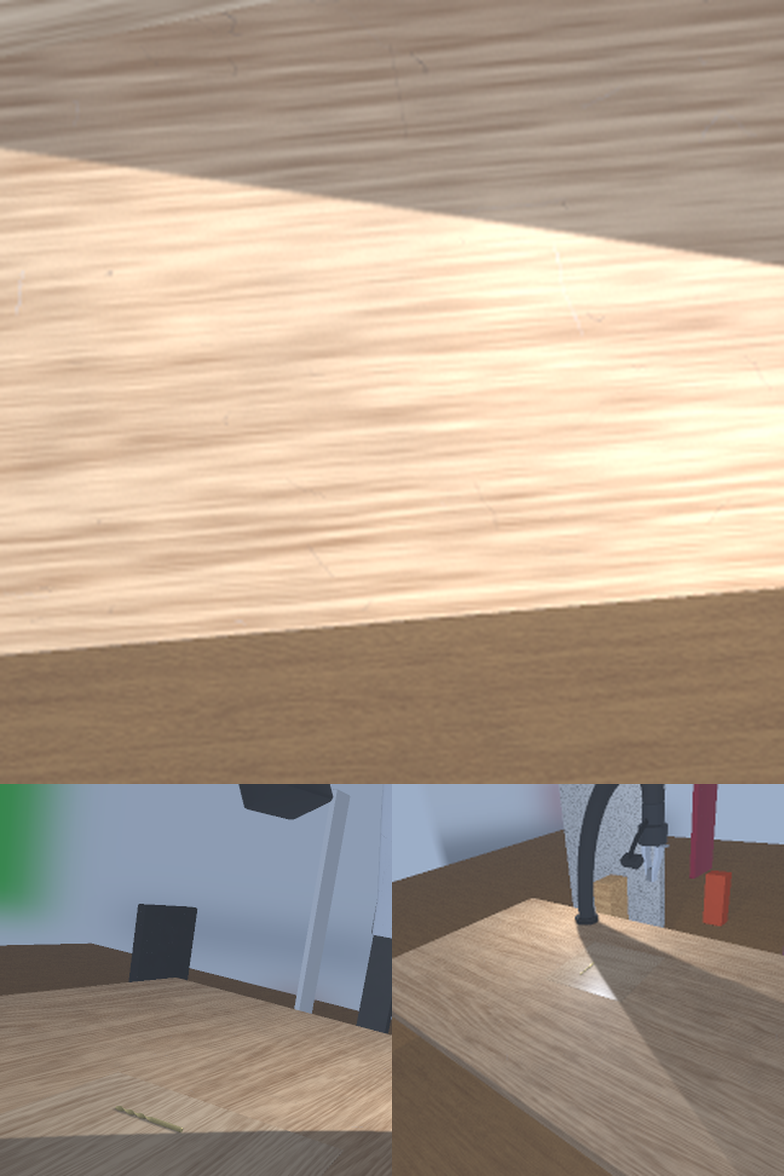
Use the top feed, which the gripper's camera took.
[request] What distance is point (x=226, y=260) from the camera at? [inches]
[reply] roughly 11.7 in
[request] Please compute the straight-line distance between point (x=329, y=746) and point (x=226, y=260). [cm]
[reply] roughly 112.9 cm
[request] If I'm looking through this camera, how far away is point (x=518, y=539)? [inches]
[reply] roughly 13.5 in
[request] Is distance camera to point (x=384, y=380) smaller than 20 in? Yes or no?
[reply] yes
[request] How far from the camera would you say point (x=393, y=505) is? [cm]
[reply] roughly 33.4 cm
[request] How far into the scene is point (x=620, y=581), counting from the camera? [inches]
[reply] roughly 13.9 in
